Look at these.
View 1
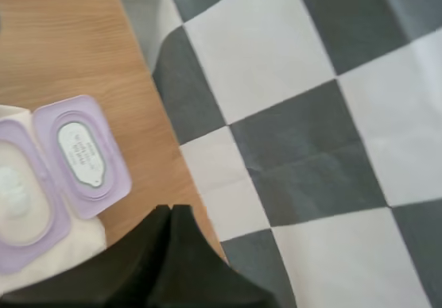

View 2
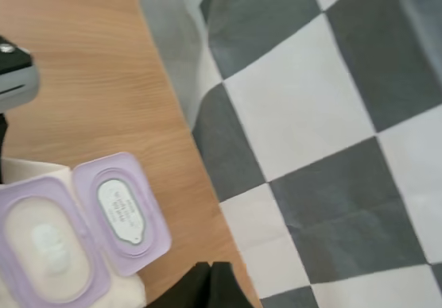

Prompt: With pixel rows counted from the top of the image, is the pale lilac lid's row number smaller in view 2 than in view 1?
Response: no

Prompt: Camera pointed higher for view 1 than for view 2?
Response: no

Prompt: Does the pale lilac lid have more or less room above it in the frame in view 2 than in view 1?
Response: more

